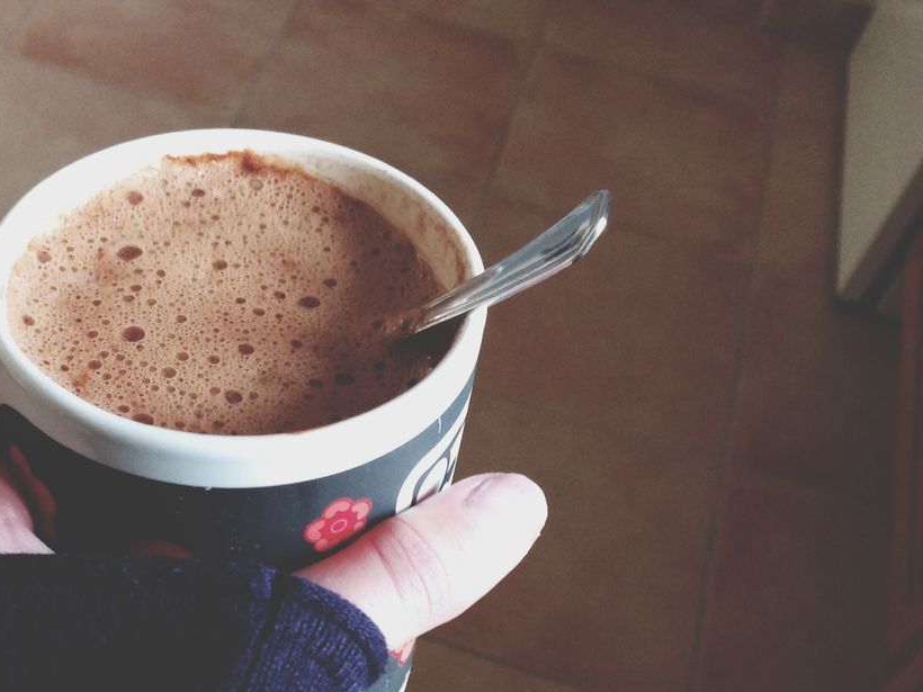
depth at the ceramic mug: 29 cm
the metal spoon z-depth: 30 cm
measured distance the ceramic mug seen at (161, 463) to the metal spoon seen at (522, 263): 7 cm
